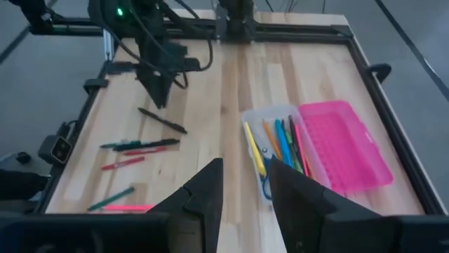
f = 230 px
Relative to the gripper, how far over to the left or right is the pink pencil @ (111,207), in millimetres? Probably 224 mm to the left.
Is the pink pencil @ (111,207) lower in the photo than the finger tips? Yes.
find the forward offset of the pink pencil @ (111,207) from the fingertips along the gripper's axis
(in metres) Roughly 0.248 m.
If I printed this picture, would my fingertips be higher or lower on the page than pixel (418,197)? In the picture, the fingertips appear higher than pixel (418,197).
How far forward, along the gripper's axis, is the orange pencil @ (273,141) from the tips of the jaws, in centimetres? 36.9 cm or so.
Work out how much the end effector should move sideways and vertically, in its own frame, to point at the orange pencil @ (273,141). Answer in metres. You'd move 0.097 m to the right and 0.152 m down.
